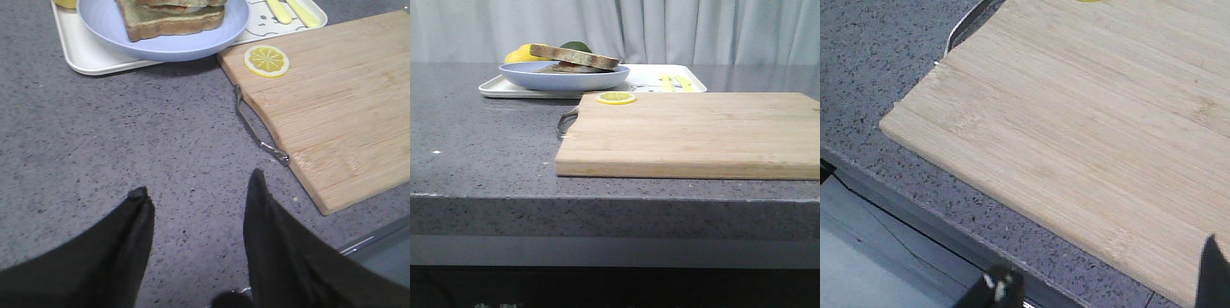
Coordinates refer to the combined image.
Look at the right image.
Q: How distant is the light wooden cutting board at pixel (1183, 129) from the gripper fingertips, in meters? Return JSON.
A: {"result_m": 0.234}
